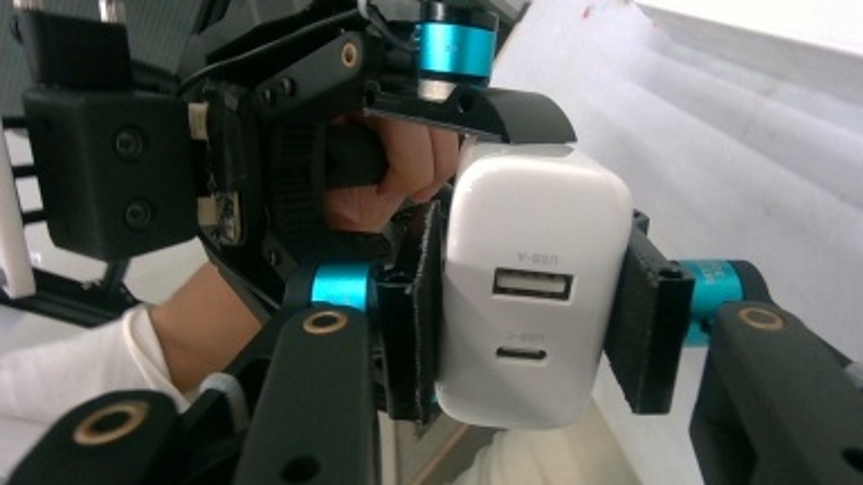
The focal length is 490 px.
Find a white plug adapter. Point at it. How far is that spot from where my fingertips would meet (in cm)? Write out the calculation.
Where the fingertips would meet: at (514, 297), depth ≈ 11.2 cm
White plug adapter: at (540, 212), depth ≈ 8.0 cm
Ahead = object depth − fingertip depth = 8.0 − 11.2 = -3.2 cm
Right of the fingertips ≈ 0.2 cm
Down from the fingertips ≈ -1.6 cm
Total distance = √(ahead² + right² + down²) = √((-3.2)² + 0.2² + (-1.6)²) = 3.6 cm
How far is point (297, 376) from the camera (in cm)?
6.2
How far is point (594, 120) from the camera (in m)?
0.269
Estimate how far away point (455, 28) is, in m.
0.093
